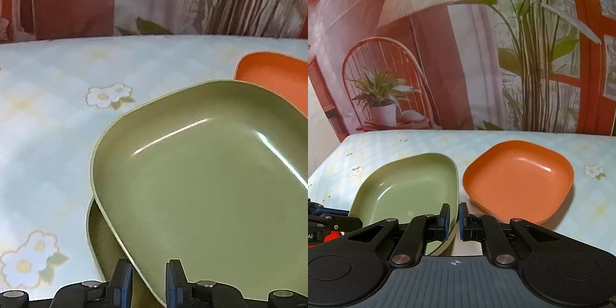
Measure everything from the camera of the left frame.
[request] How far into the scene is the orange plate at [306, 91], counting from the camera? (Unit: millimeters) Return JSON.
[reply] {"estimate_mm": 347}
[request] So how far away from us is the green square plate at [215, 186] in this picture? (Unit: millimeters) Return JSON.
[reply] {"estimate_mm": 205}
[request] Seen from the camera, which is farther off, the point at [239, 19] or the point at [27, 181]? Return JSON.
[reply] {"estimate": "point at [239, 19]"}
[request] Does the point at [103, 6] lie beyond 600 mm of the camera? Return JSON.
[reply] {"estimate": false}
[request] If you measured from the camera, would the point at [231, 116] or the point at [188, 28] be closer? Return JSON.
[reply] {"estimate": "point at [231, 116]"}
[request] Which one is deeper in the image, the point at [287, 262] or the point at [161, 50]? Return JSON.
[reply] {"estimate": "point at [161, 50]"}
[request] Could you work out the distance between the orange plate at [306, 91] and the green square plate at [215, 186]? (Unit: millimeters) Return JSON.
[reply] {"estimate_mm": 206}
